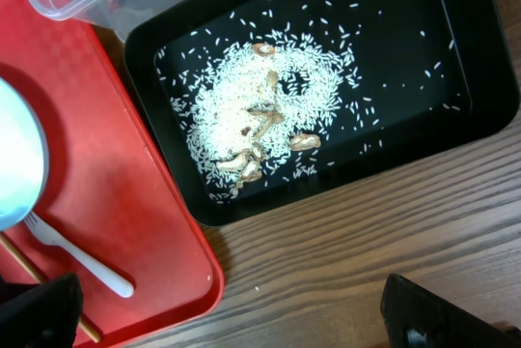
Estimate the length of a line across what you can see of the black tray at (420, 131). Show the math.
True span: about 27.9 cm
Edges: (152, 130), (497, 16)
Span in pixels = sqrt((497 - 152)^2 + (130 - 16)^2) = 363 px
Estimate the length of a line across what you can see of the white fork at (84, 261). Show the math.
True span: about 15.3 cm
Edges: (25, 218), (130, 295)
Span in pixels = sqrt((130 - 25)^2 + (295 - 218)^2) = 130 px
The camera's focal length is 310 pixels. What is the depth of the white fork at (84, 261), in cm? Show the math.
Distance from the camera = focal length * true span / span in pixels = 310 * 15.3 / 130 = 36.5 cm
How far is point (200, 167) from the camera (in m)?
0.317
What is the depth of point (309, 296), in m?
0.325
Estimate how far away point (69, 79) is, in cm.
32.4
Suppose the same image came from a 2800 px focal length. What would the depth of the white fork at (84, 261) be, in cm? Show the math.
Distance from the camera = focal length * true span / span in pixels = 2800 * 15.3 / 130 = 329.5 cm
